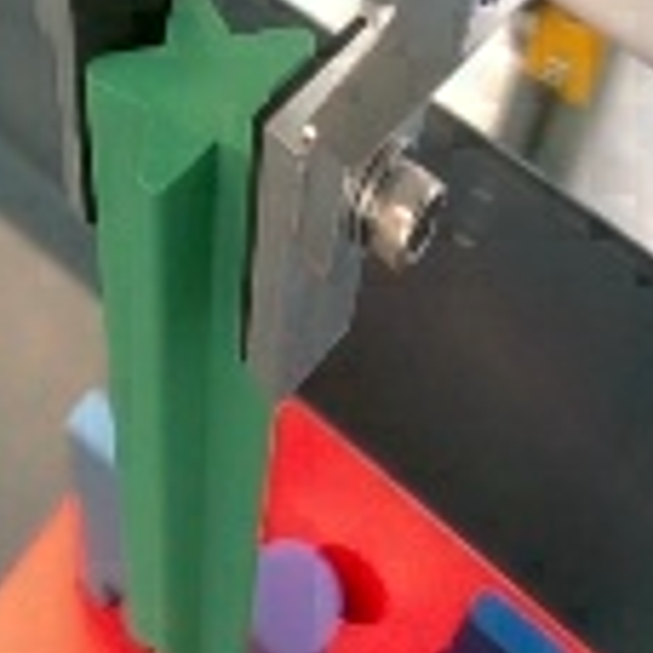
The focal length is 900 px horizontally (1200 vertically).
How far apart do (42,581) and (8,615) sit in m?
0.019

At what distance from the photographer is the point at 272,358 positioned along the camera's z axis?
0.426ft

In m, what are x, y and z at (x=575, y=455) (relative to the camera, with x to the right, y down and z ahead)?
(0.114, 0.046, 0.443)

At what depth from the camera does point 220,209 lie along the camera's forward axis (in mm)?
136

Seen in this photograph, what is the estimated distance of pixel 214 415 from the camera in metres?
0.168

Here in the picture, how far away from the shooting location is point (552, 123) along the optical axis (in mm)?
445

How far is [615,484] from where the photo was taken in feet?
1.436

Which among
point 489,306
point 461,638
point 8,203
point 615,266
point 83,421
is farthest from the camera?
point 8,203

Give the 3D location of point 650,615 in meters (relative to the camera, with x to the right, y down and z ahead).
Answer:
(0.152, 0.105, 0.453)

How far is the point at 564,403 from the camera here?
0.436 meters

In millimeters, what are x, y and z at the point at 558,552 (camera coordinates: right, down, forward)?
(114, 86, 468)

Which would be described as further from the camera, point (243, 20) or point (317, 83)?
point (243, 20)

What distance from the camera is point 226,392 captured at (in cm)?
16.2

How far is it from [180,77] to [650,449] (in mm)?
337

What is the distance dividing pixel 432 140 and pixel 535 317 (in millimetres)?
76

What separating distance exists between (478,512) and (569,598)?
0.178ft

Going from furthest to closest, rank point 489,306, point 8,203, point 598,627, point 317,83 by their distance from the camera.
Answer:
point 8,203 → point 598,627 → point 489,306 → point 317,83

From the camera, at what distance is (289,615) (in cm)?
29.2

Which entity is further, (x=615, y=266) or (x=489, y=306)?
(x=489, y=306)

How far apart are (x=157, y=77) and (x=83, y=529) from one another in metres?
0.244

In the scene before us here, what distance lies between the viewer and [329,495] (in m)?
0.433

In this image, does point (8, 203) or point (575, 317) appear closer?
point (575, 317)
